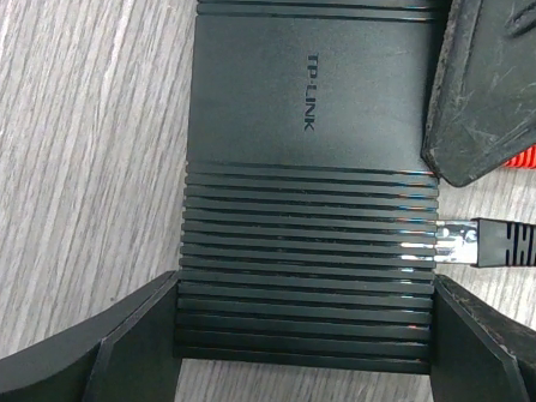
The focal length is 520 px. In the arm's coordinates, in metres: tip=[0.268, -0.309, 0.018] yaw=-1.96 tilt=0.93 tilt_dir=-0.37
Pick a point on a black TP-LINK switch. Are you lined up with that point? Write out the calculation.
Black TP-LINK switch: pixel (312, 202)
Where the gripper would land if it went straight down: (299, 284)
Error right in the picture ~ 0.004 m
Error up in the picture ~ 0.021 m
Picture right, in the arm's axes = (cos(yaw), sin(yaw)) = (cos(-1.96), sin(-1.96)) = (-0.379, -0.925)
Picture up, in the arm's axes = (-sin(yaw), cos(yaw)) = (0.925, -0.379)
Move = error right * picture right + error up * picture up = 0.004 * (-0.379, -0.925) + 0.021 * (0.925, -0.379) = (0.018, -0.012) m
Target = tip + move = (0.268, -0.309) + (0.018, -0.012) = (0.286, -0.321) m
Length of the move = sqrt(0.018**2 + (-0.012)**2) = 0.022 m
Lined up (within 0.02 m)? 0.022 >= 0.02, so no
